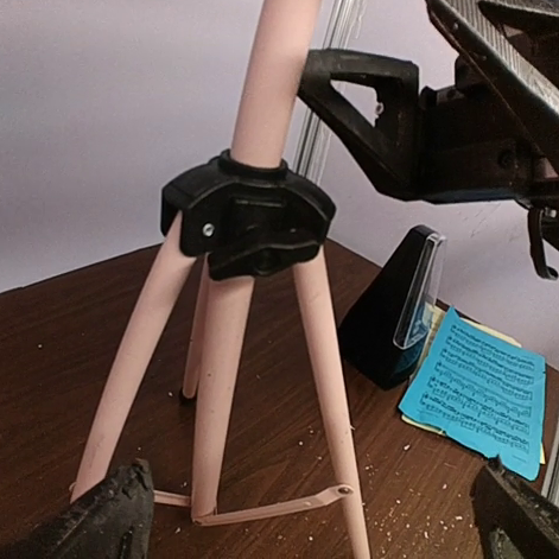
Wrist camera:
If I tell someone to run a cable straight from the camera to one object, which needs more cable, the black clamp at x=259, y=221 or the blue page?
Answer: The blue page.
The arm nudges the blue page directly toward the black clamp. In which image direction does the blue page move, left or right?
Answer: Left.
Wiping the photo from its right edge toward its left edge, which gets reached sooner, the black clamp or the blue page?
Answer: The blue page.
Pulled directly away from the camera, would the black clamp lead the way ahead of the blue page?
Answer: No.
